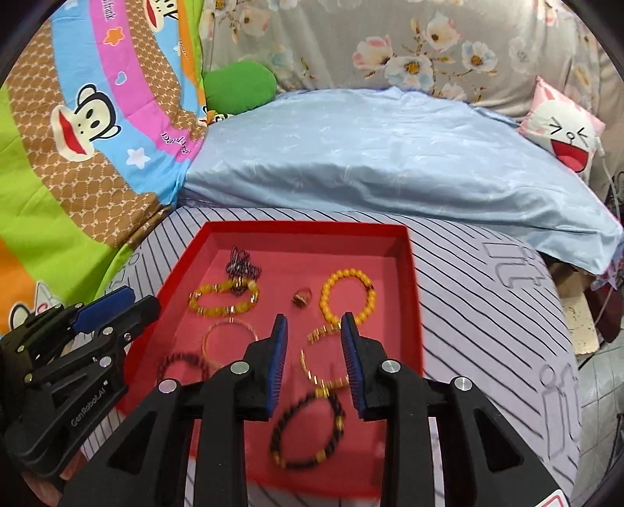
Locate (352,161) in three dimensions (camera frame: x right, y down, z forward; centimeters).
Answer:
(6.6, -17.2, 38.4)

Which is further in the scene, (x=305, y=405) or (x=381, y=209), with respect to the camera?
(x=381, y=209)

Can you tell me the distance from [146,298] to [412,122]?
0.698 metres

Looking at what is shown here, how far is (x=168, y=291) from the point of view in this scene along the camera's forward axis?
0.716ft

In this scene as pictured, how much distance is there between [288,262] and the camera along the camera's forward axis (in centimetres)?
27.9

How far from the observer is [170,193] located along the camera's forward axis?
17.21 inches

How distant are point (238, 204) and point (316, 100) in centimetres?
64.3

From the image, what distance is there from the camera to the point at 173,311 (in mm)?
224

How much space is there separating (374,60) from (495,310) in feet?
3.491

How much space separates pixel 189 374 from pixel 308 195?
0.344m

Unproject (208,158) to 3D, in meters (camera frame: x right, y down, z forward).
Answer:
(-0.238, -0.236, 0.475)

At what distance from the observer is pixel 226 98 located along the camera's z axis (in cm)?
76.8

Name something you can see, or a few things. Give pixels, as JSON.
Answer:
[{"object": "gold bracelet", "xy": [323, 331]}, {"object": "black-and-gold bracelet", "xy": [307, 429]}]

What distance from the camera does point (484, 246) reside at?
0.869ft

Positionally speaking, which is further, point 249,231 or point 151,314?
point 249,231

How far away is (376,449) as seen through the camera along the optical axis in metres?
0.137

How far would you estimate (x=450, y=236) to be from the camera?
28.4 cm

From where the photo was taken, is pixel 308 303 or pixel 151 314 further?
pixel 308 303
